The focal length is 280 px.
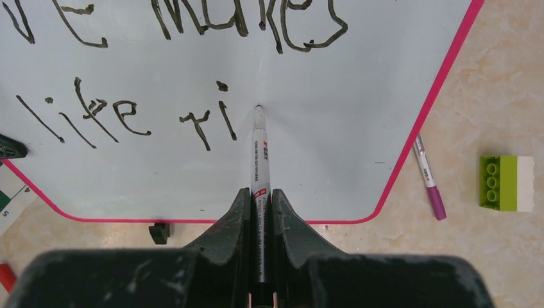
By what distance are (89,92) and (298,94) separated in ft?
0.477

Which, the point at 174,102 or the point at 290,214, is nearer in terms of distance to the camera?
the point at 290,214

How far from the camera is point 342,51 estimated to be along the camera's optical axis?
0.167 m

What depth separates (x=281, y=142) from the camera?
0.223 metres

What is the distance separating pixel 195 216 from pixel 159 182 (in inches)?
2.47

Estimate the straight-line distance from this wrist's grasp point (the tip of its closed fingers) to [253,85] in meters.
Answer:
0.077

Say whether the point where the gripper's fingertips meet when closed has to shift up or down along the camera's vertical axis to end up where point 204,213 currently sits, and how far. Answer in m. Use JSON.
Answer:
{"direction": "down", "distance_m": 0.042}

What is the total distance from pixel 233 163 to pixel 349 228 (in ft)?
0.585

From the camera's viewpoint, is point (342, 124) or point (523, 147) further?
point (523, 147)

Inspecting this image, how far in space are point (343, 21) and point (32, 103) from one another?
0.221 meters

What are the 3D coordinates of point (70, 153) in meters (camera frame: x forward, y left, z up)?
(0.236, 0.173, 0.003)

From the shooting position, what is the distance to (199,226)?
333mm

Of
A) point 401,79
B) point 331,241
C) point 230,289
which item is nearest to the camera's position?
point 230,289

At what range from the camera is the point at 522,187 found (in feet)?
1.013

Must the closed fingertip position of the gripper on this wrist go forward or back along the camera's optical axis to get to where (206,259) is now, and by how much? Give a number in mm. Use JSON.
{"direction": "back", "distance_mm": 112}

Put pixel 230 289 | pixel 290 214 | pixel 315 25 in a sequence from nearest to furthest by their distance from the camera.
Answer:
1. pixel 230 289
2. pixel 290 214
3. pixel 315 25

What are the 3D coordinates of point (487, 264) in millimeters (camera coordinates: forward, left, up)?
(339, -267, -134)

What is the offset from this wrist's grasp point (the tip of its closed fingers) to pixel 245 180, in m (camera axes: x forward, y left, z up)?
(0.110, 0.021, -0.002)

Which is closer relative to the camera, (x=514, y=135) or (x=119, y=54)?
(x=119, y=54)

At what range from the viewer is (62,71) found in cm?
17.9

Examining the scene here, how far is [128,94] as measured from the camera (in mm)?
192

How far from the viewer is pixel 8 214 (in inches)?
12.91

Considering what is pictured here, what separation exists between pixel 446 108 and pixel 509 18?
138 millimetres

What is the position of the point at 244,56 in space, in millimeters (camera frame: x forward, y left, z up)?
(170, 17, 61)

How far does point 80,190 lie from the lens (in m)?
0.275

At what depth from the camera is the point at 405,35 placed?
0.520 ft

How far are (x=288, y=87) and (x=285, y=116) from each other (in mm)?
24
